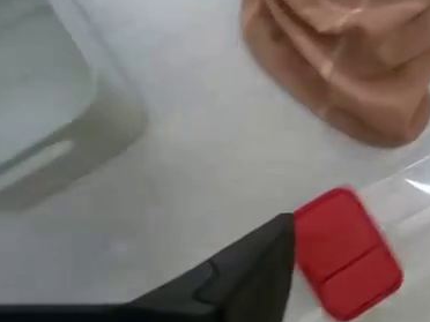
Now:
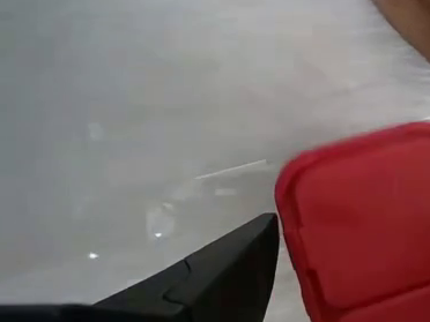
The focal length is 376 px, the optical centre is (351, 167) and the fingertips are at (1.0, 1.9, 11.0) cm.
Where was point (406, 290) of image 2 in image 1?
[354, 261]
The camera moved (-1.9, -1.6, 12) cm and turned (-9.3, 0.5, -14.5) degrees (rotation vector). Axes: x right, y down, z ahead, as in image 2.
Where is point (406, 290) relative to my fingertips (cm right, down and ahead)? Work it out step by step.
Match in image 1: (354, 261)
Lens distortion: small
Corrected for the turn = (354, 261) rotated by (9.3, -0.5, 14.5) degrees = (335, 196)
Parallax in y = 196 - 290 = -94 px
Pixels from centre = 196 - 167 = 29 px
Depth = (focal length * move down - pixels from centre * move ahead) / parallax = (376 * (-1.6) - 29 * 12) / (-94) = (-601.6 - 348) / (-94) = -949.6 / (-94) = 10.1 cm
Right of the camera = (x - centre x) * depth / focal length = (406 - 351) * 10.1 / 376 = 1.5 cm
Down from the camera = (y - centre y) * depth / focal length = (290 - 167) * 10.1 / 376 = 3.3 cm
From the fingertips = (right, down, depth) - fingertips = (1.5, 3.3, 10.1) - (1.0, 1.9, 11.0) = (0.5, 1.4, -0.9) cm
Would closing now pinch that exact spot? maybe
